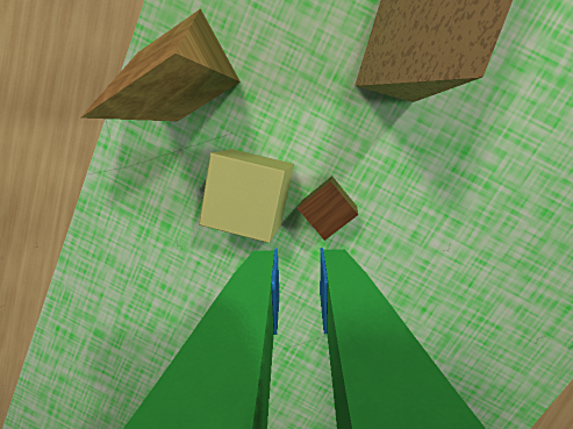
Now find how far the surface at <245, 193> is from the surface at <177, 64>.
61mm.
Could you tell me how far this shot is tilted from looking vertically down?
16°.
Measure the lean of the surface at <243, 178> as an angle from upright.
90°.
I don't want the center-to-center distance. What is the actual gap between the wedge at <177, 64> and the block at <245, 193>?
27mm.
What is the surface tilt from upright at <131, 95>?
0°.
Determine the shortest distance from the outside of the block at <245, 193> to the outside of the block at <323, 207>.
8mm.
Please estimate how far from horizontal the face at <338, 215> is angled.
0°.
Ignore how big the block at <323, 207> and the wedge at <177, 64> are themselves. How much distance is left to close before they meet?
66mm.
